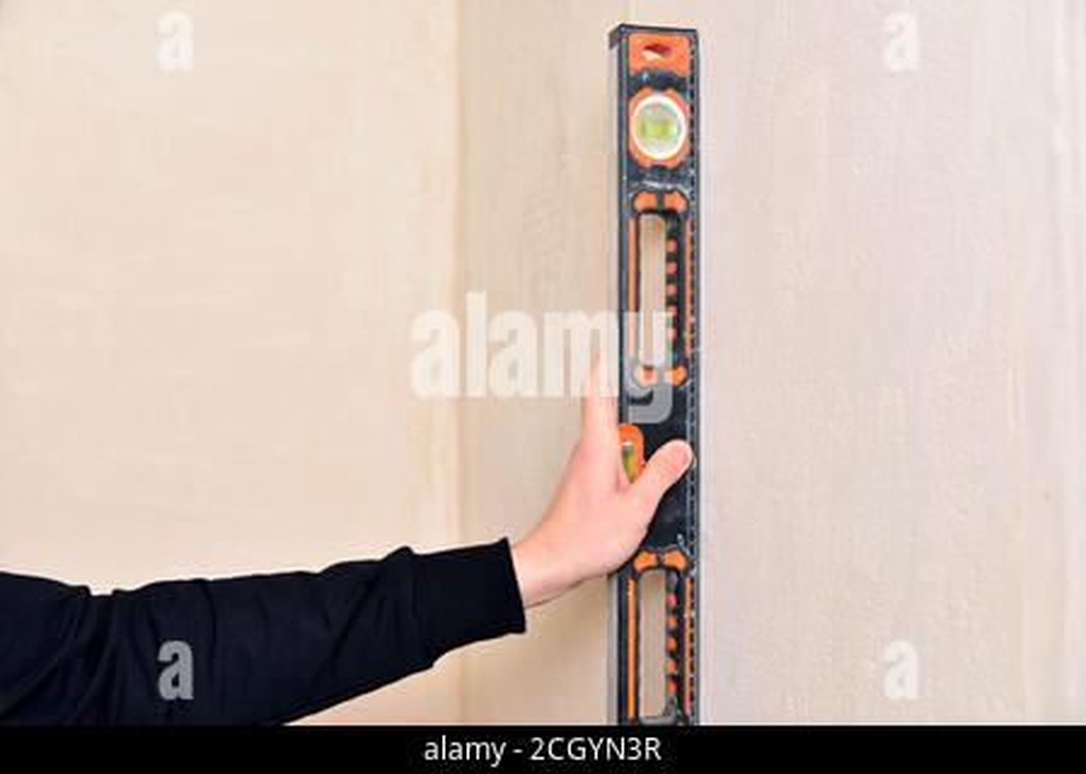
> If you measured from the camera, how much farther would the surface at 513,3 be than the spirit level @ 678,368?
0.50 m
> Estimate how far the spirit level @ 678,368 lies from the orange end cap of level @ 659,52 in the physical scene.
0.24 m
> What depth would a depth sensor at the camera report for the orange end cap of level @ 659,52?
1.57 m
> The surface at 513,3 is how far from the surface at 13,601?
0.87 m
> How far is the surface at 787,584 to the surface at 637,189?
0.32 m
